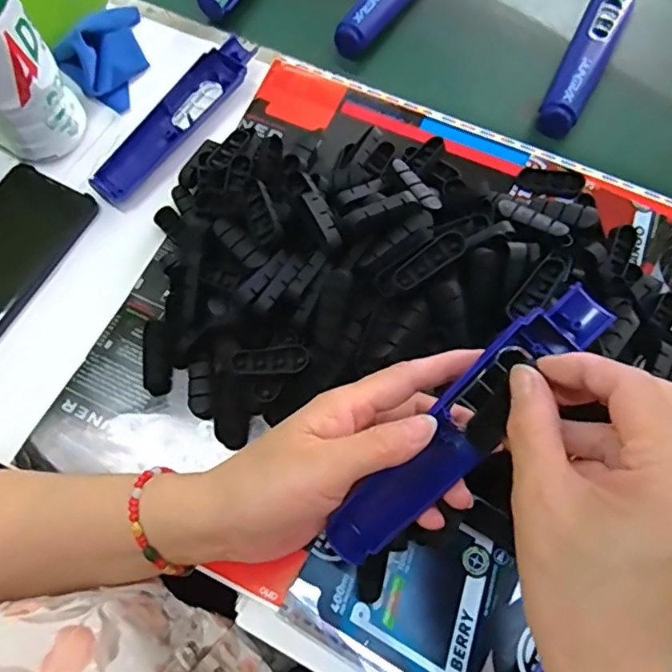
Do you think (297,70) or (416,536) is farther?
(297,70)

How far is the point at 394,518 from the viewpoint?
0.293 m

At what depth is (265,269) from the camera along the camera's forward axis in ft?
1.155

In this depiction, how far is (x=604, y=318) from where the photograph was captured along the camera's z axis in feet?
0.880

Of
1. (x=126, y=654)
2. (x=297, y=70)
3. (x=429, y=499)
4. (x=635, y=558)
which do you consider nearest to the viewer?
(x=635, y=558)

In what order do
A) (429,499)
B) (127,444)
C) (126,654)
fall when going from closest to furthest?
1. (126,654)
2. (429,499)
3. (127,444)

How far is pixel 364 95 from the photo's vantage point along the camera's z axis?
0.467 meters

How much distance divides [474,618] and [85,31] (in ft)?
1.676

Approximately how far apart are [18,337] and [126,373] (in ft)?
0.290

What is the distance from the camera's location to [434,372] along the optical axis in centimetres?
28.4

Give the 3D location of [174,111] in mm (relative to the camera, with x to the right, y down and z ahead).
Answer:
(-131, -181, 461)

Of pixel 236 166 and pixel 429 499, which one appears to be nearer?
pixel 429 499

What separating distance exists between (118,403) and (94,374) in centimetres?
2.9

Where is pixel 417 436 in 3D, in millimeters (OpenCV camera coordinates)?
(38, 47, 269)

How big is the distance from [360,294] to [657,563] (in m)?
0.215

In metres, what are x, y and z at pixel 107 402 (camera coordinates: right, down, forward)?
(-0.153, 0.045, 0.383)

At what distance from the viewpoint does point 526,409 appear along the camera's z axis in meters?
0.237

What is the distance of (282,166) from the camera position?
0.404m

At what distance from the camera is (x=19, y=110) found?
0.400 m

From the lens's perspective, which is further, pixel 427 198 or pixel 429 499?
pixel 427 198

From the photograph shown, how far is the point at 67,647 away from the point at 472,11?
61.8 centimetres

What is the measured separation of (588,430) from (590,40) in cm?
39.1

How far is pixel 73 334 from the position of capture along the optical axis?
16.91 inches
